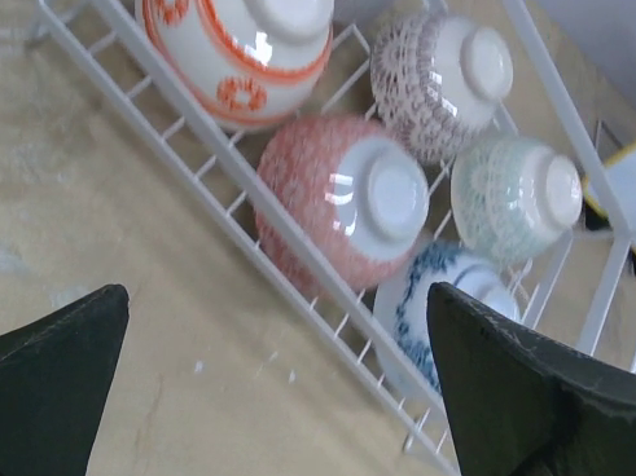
How far must the end effector move forward until its tips are level with the pink bowl at <343, 199> (cm)? Reply in plain English. It's 9.9 centimetres.
What distance separates the orange-and-white bowl at <240, 18> from the camera (cm)? Reply in plain English. Its depth is about 23.3 centimetres.
how much do we shift the wrist sideways to center the fingers on the orange-and-white bowl at <240, 18>
Measure in cm. Reply in plain English. 2.1 centimetres left or so.
For the pink bowl at <343, 199>, what's the left/right correction for the gripper (cm)? Reply in plain English. 2.9 centimetres right or so.
